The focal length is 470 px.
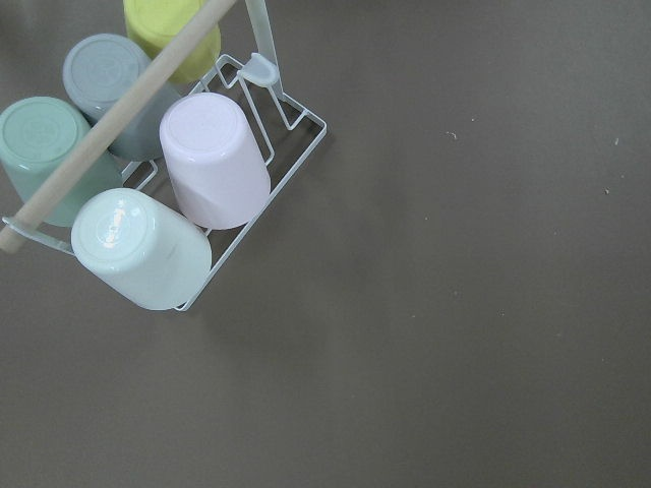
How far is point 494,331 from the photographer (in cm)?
44.2

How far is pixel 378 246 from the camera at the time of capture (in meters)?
0.457

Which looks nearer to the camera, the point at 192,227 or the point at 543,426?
the point at 192,227

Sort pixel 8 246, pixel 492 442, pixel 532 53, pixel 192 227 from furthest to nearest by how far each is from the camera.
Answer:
1. pixel 532 53
2. pixel 492 442
3. pixel 192 227
4. pixel 8 246

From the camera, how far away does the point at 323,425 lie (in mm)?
425

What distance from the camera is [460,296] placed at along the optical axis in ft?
1.471

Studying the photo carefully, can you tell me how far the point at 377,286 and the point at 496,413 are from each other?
6.16 inches

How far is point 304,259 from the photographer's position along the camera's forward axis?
0.454 meters

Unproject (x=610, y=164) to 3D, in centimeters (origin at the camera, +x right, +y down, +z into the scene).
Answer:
(28.7, -8.3, 47.5)

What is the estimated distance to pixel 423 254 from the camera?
45.6 centimetres

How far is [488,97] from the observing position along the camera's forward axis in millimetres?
487

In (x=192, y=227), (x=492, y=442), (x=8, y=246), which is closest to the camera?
(x=8, y=246)

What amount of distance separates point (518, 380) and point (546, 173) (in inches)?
8.07

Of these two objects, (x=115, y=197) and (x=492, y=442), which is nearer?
(x=115, y=197)

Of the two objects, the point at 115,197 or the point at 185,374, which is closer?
the point at 115,197

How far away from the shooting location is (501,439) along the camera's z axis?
1.392ft

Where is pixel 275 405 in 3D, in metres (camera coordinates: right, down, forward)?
(-0.046, 0.143, 0.428)

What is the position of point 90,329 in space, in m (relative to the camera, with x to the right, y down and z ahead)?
(-0.219, 0.077, 0.439)

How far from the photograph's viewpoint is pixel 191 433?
1.388 feet

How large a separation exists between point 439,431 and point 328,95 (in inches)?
13.50

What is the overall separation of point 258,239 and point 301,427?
17.8 cm

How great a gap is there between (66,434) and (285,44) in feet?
1.417

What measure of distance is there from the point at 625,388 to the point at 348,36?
1.439ft
